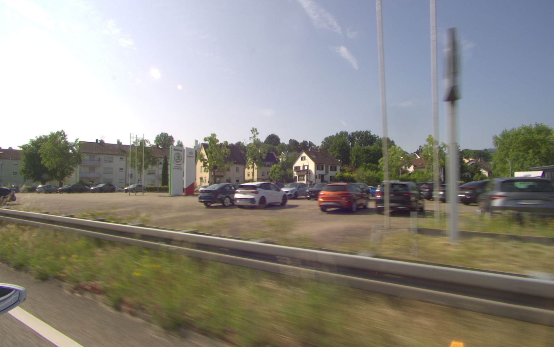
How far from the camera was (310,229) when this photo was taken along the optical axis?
9.71 metres

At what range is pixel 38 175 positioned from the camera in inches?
2582

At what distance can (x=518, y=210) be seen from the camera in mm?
7924

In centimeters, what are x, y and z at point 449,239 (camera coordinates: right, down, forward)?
(451, 152, 742)

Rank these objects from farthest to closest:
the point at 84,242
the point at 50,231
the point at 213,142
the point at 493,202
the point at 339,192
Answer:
the point at 213,142
the point at 339,192
the point at 493,202
the point at 50,231
the point at 84,242

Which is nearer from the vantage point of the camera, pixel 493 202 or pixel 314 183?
pixel 493 202

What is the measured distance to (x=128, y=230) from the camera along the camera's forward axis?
175 inches

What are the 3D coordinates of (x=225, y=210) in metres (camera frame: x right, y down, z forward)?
(-3.04, 1.75, 16.48)

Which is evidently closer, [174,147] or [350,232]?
[350,232]

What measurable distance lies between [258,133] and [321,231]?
50734 millimetres

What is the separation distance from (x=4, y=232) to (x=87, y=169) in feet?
241

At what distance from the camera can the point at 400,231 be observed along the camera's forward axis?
28.2 feet

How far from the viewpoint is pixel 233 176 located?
72.8 metres

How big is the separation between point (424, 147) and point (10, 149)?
106458 mm

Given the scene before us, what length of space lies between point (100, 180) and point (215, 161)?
35.2 meters

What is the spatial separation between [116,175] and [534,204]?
80000 mm

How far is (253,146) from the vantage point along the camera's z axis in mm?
59372

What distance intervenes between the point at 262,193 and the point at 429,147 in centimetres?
5057

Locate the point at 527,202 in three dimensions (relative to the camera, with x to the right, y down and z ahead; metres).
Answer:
(6.92, 0.63, 7.82)

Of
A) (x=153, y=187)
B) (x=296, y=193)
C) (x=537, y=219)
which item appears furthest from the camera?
(x=153, y=187)

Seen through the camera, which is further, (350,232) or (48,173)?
(48,173)

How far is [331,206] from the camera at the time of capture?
13.5 meters

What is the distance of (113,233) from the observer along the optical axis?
4.86m
